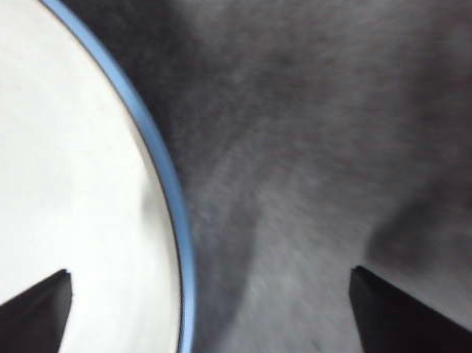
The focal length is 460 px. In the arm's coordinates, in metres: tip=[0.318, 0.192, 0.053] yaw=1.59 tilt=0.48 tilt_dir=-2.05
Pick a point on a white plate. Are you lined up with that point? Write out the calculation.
White plate: at (23, 164)
Where the gripper would land: (245, 258)
Offset right in the image ≈ -0.074 m
Offset up in the image ≈ 0.026 m
Image right, in the arm's axes = (cos(yaw), sin(yaw)) = (cos(1.59), sin(1.59)) = (-0.019, 1.000)
Image up, in the arm's axes = (-sin(yaw), cos(yaw)) = (-1.000, -0.019)
Move = offset right × image right + offset up × image up = -0.074 × (-0.019, 1.000) + 0.026 × (-1.000, -0.019) = (-0.025, -0.074) m
Goal = tip + move = (0.318, 0.192) + (-0.025, -0.074) = (0.293, 0.118) m
Distance to move = √((-0.025)² + (-0.074)²) = 0.078 m
Lined up (within 0.02 m)? 0.078 ≥ 0.02, so no
